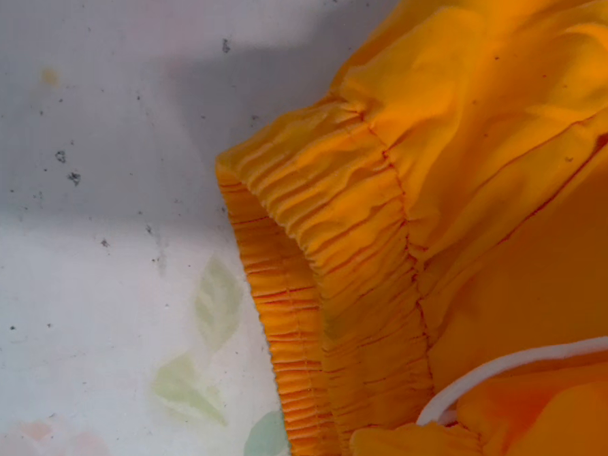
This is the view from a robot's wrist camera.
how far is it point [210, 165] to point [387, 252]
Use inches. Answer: Best guess: 2.6 inches.
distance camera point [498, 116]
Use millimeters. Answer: Roughly 160 millimeters from the viewpoint.
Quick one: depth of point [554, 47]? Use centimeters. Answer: I'd say 16.0 centimeters.
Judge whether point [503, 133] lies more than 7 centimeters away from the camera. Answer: Yes
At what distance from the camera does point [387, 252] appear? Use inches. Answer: It's 5.8 inches away.
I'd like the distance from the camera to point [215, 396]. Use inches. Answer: It's roughly 7.0 inches from the lens.
